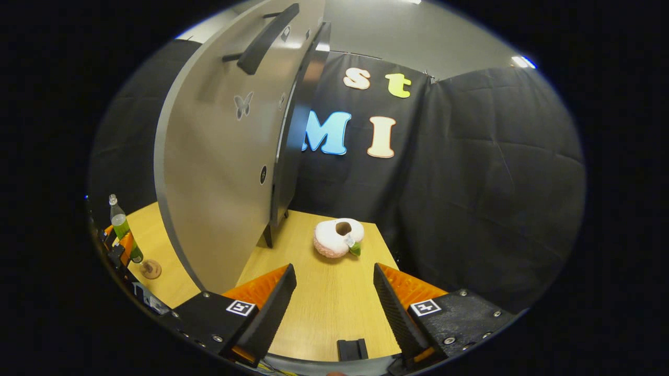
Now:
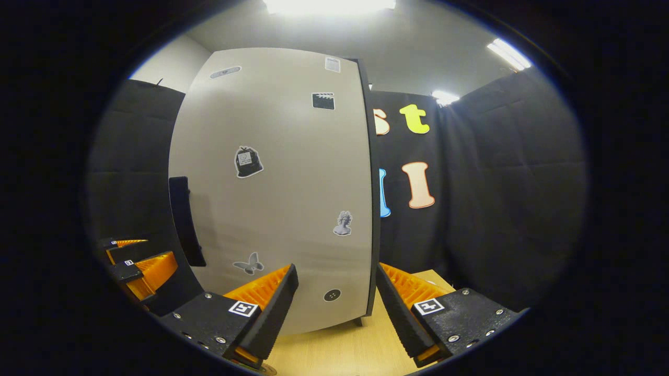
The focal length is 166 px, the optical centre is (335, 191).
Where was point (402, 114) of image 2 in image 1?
[386, 78]
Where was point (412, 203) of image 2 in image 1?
[370, 150]
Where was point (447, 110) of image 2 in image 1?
[434, 86]
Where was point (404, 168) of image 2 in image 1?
[372, 119]
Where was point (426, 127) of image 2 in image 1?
[407, 93]
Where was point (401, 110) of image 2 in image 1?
[387, 76]
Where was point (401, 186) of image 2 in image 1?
[363, 133]
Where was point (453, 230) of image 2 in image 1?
[407, 190]
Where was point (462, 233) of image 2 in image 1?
[416, 195]
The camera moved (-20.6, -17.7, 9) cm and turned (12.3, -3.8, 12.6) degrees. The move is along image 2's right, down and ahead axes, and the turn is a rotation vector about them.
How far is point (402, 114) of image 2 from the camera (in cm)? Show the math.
In image 1: (386, 78)
Lens distortion: too large to triangulate
Estimated depth ≈ 94.4 cm
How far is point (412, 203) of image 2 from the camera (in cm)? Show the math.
In image 1: (370, 150)
Lens distortion: too large to triangulate
Estimated depth ≈ 84.5 cm
